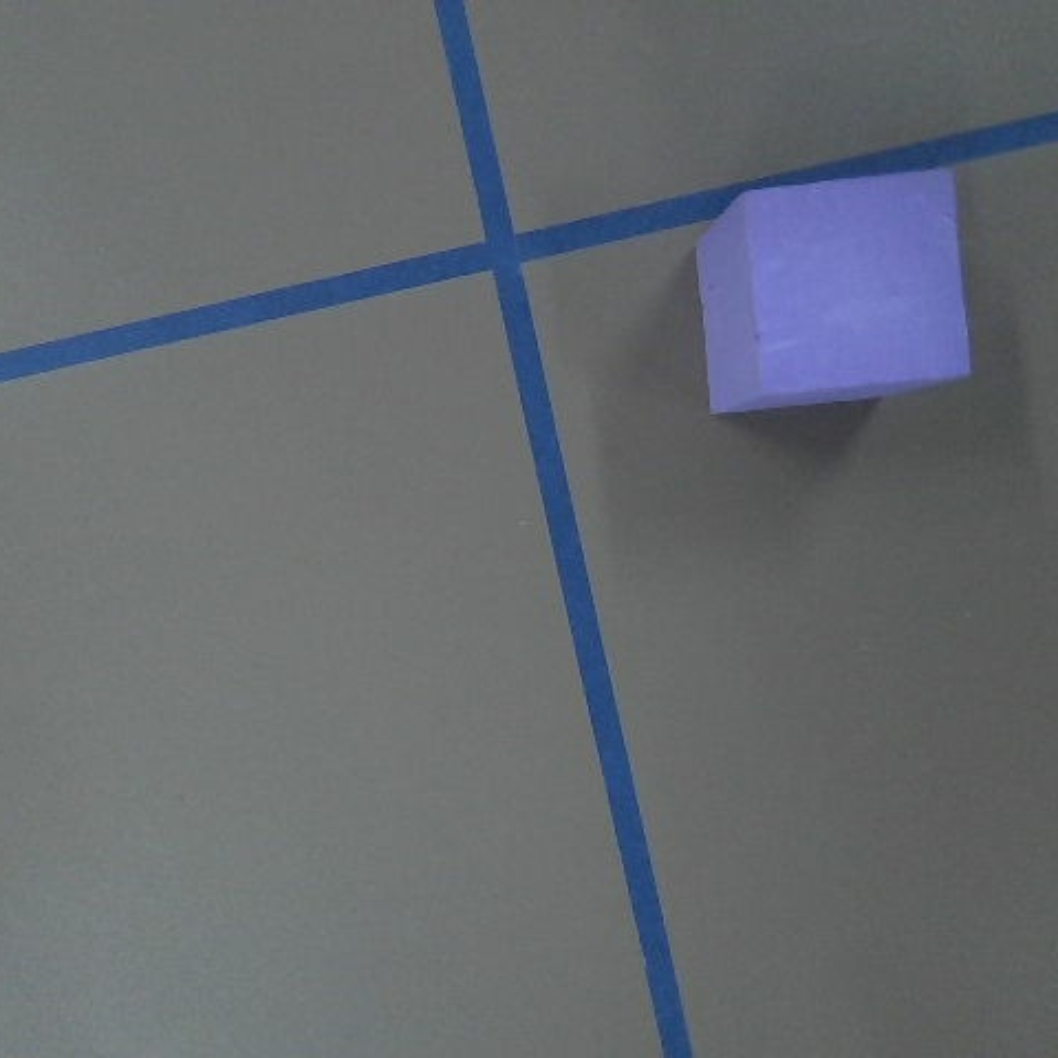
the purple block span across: 77 millimeters
